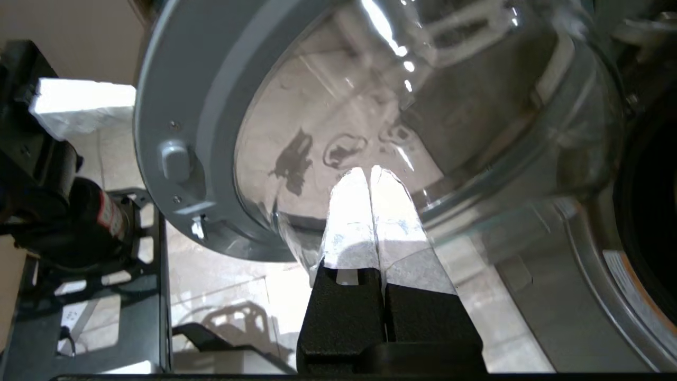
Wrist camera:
### Is the spot at pixel (x=99, y=164) nearer to the point the photo was taken from than the spot at pixel (x=87, y=306)?
No

### How far back from the lens is the spot at pixel (x=603, y=323)? Roughly is fine.
0.53 m

### What's the camera's distance to the spot at pixel (x=151, y=295)? Roughly is fine.
0.41 m

### If I'm looking through this camera, how far away is the spot at pixel (x=593, y=341)? Roughly is fine.
0.56 m

